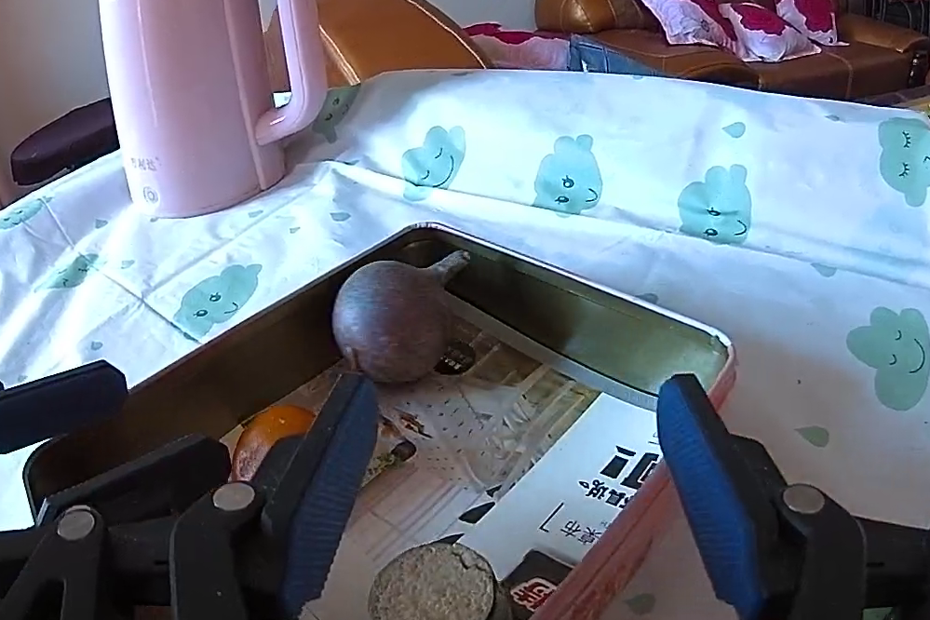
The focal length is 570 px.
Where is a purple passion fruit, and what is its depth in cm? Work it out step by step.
Location: (392, 326)
Edges: (331, 317), (455, 317)
Size in pixels = 455 − 331 = 124 px
Actual size ≈ 4.9 cm
Distance = focal length × actual size / size in pixels = 570 × 4.9 / 124 = 22.5 cm
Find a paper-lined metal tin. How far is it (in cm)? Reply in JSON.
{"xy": [592, 321], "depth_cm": 21.2}
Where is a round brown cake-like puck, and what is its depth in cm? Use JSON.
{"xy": [438, 614], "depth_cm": 11.2}
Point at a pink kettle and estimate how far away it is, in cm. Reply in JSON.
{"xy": [201, 70], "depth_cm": 34.4}
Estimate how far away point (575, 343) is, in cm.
22.4
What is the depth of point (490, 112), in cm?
37.8
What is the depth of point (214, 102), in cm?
35.7
